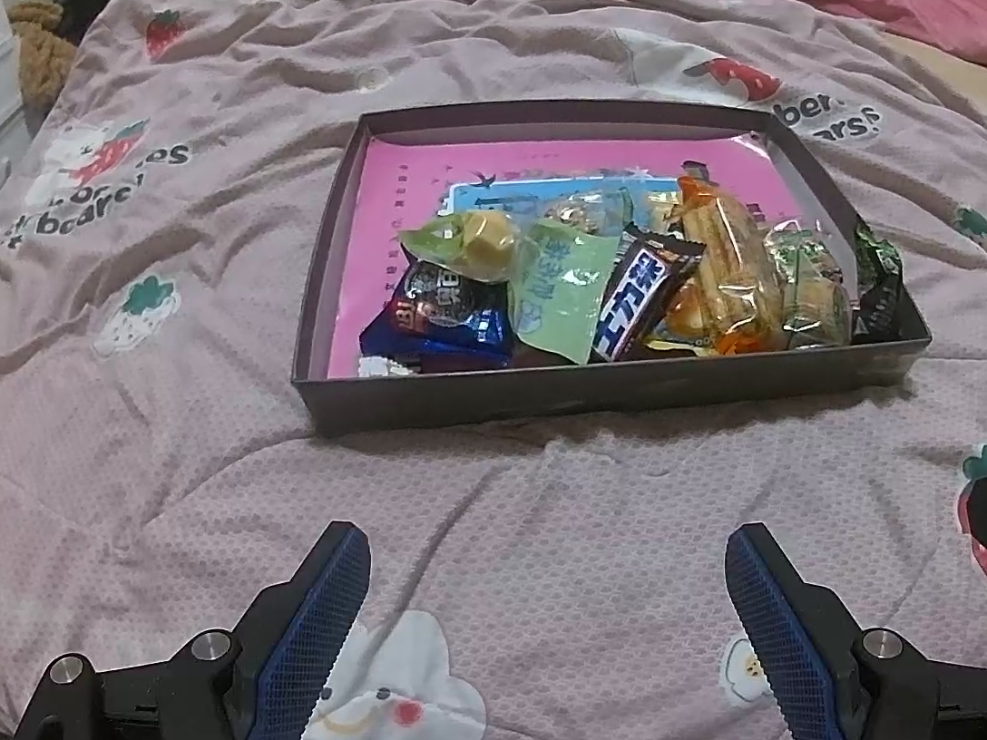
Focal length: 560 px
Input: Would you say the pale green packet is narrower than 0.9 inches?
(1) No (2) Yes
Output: (1)
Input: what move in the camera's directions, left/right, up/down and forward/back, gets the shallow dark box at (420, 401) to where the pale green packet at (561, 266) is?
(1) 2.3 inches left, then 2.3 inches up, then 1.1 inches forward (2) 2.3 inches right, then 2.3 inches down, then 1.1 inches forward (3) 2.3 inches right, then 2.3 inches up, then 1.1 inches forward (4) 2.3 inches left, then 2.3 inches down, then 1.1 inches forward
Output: (3)
